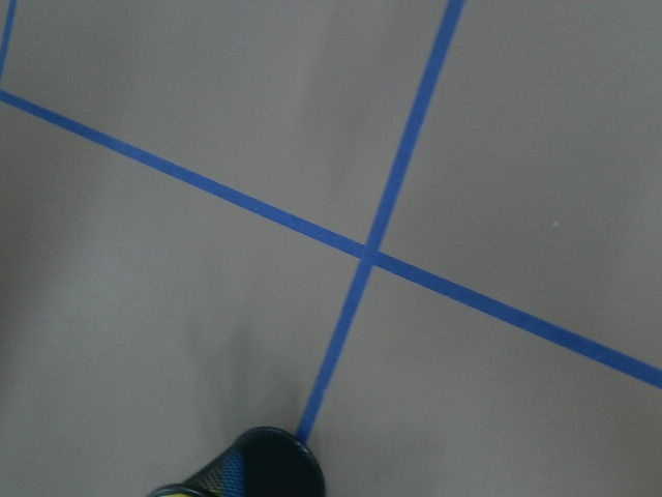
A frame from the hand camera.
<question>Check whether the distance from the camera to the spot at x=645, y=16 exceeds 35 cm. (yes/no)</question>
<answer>No.</answer>
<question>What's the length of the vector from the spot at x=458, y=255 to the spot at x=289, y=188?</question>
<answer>Around 12.6 cm.</answer>
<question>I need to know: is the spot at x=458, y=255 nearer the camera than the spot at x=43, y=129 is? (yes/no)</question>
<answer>Yes.</answer>
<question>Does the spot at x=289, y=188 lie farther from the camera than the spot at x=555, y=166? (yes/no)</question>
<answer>Yes.</answer>
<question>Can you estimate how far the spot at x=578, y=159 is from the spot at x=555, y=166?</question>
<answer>Around 1.2 cm.</answer>
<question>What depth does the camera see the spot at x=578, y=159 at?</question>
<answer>Around 27.2 cm.</answer>
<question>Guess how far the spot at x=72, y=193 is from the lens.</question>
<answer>Around 41.8 cm.</answer>
